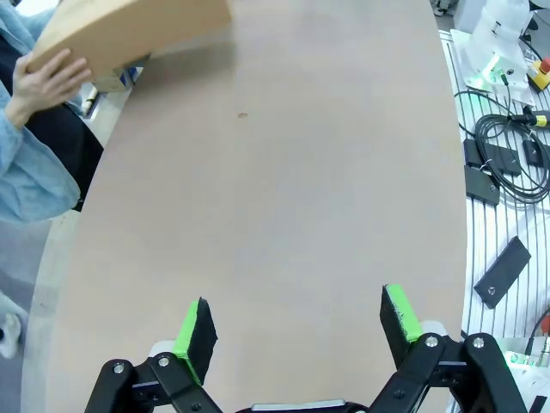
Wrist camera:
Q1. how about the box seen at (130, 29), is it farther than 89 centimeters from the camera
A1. Nope

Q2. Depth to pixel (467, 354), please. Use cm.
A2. 7.8

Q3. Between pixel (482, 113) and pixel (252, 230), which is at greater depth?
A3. pixel (482, 113)

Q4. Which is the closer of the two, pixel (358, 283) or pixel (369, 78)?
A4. pixel (358, 283)

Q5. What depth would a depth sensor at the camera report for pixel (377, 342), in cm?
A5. 34.9

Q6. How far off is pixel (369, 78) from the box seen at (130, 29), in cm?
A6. 39.5

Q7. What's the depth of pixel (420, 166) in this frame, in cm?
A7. 42.1

